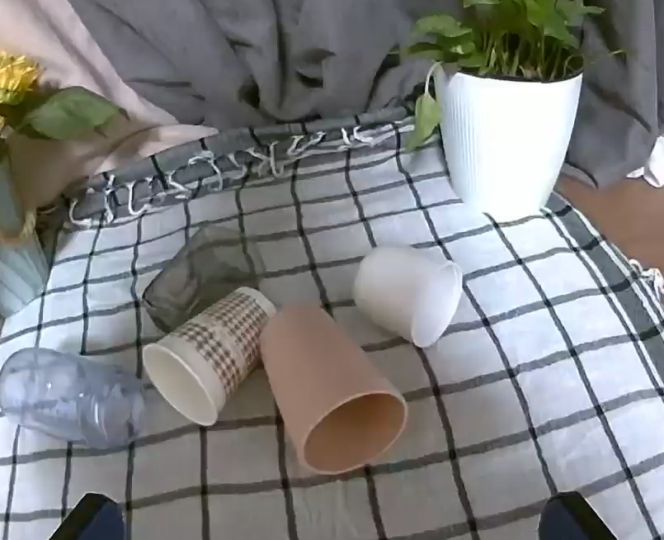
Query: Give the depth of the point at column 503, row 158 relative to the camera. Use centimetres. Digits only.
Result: 45
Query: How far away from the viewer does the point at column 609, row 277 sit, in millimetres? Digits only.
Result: 418
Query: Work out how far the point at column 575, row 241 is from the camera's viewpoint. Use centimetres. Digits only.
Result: 46
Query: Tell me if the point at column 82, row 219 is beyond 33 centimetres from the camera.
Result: yep
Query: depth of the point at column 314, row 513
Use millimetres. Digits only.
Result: 306
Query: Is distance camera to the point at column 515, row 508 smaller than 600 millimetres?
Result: yep
